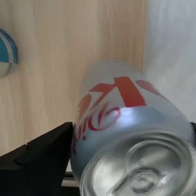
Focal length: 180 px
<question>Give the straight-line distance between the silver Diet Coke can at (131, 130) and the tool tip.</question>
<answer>3.9 centimeters.</answer>
